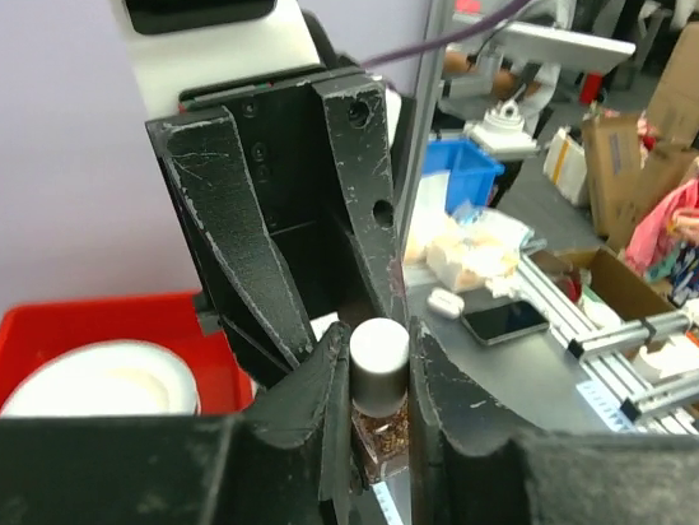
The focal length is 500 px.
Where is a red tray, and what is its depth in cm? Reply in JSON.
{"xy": [35, 333], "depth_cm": 64.8}
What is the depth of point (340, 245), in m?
0.17
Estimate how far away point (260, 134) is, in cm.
15.4
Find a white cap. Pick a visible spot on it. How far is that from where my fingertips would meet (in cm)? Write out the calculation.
Where the fingertips would meet: at (380, 331), depth ~ 14.9 cm
White cap: at (380, 342), depth ~ 12.2 cm
Forward = object depth - fingertip depth = 12.2 - 14.9 = -2.7 cm
Right of the fingertips ~ 0.0 cm
Down from the fingertips ~ -0.1 cm
Distance = sqrt(forward**2 + right**2 + down**2) = sqrt((-2.7)**2 + 0.0**2 + (-0.1)**2) = 2.7 cm
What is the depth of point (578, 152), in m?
2.93
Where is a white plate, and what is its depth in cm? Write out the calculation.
Location: (117, 377)
Opposite edges: (25, 380), (193, 376)
Apparent span = sqrt((193 - 25)**2 + (380 - 376)**2) = 168 px
Actual span ~ 19.1 cm
Depth = focal length * actual span / apparent span = 500 * 19.1 / 168 = 56.8 cm
